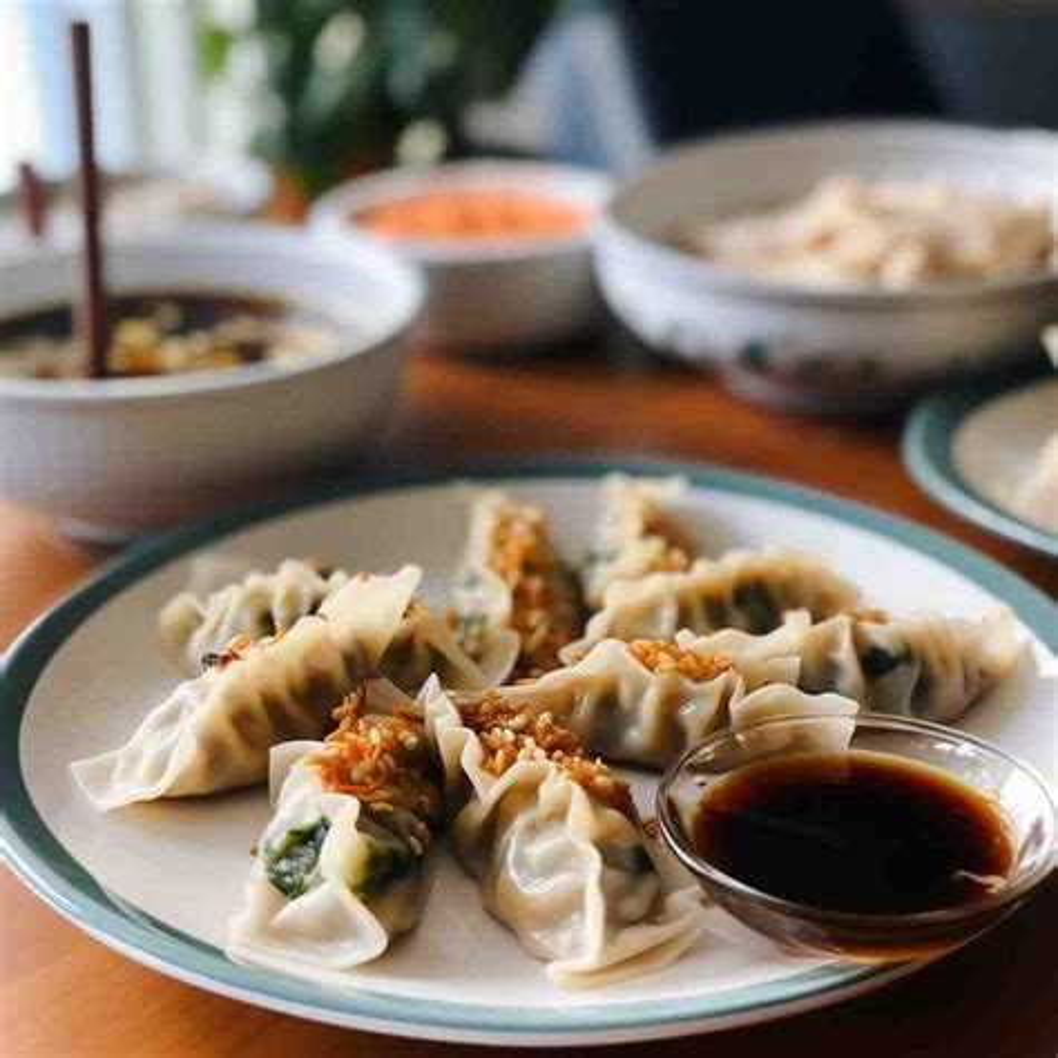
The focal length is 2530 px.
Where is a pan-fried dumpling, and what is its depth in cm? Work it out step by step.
Location: (251, 701)
Edge pixels: (94, 804), (416, 581)
Apparent size = sqrt((416 - 94)**2 + (804 - 581)**2) = 392 px
Physical size ~ 9.5 cm
Depth = focal length * physical size / apparent size = 2530 * 9.5 / 392 = 61.3 cm
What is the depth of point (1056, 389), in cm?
78.5
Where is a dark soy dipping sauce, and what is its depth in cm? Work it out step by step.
Location: (853, 833)
Edge pixels: (695, 815), (1012, 849)
Apparent size = sqrt((1012 - 695)**2 + (849 - 815)**2) = 319 px
Physical size ~ 7.0 cm
Depth = focal length * physical size / apparent size = 2530 * 7.0 / 319 = 55.5 cm
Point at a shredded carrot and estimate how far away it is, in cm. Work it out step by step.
Location: (472, 215)
Edge pixels: (356, 215), (585, 215)
Apparent size = 585 - 356 = 229 px
Physical size ~ 8.6 cm
Depth = focal length * physical size / apparent size = 2530 * 8.6 / 229 = 95.0 cm
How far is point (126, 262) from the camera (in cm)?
83.0
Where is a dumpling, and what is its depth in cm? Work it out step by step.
Location: (666, 697)
Edge pixels: (505, 697), (849, 701)
Apparent size = sqrt((849 - 505)**2 + (701 - 697)**2) = 344 px
Physical size ~ 8.3 cm
Depth = focal length * physical size / apparent size = 2530 * 8.3 / 344 = 61.0 cm
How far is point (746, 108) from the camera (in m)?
1.076
